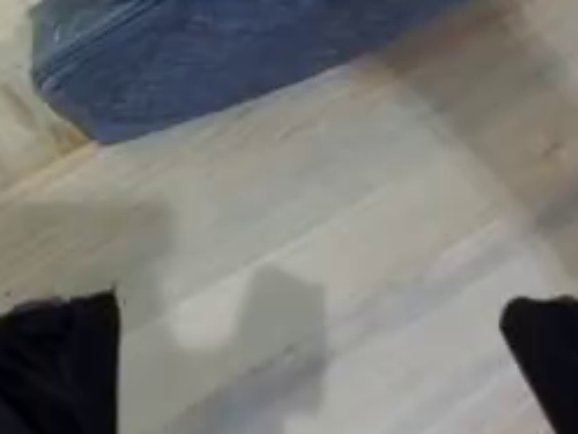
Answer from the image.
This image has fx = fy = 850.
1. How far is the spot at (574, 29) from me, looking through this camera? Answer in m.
It's about 0.501 m away.
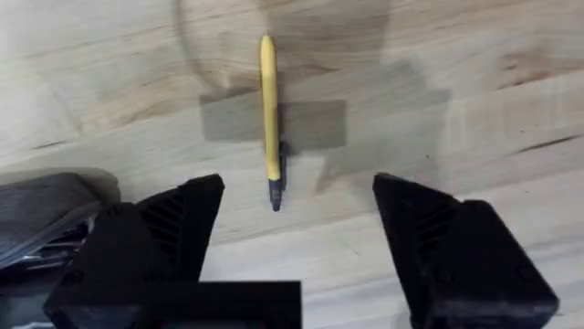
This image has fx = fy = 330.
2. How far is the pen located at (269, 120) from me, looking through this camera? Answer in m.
It's about 0.253 m away.
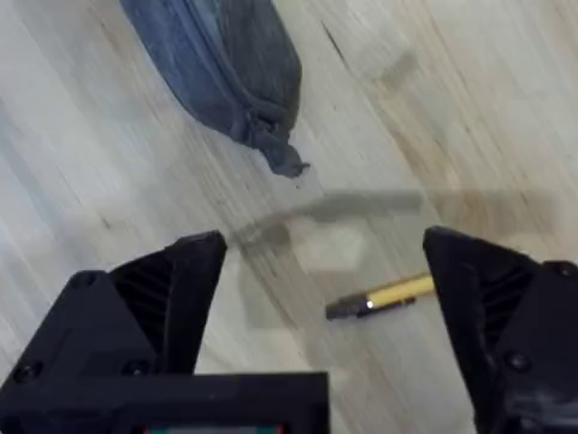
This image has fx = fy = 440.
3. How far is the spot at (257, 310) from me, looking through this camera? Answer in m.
It's about 0.327 m away.
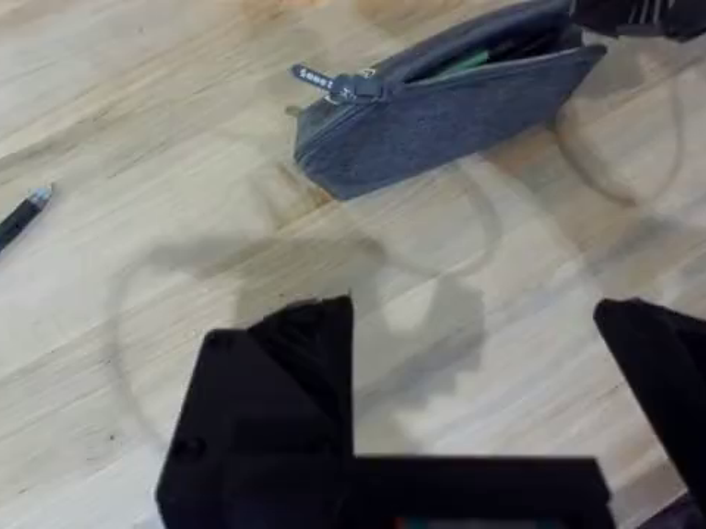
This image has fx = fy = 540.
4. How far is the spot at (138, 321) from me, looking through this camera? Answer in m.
It's about 0.390 m away.
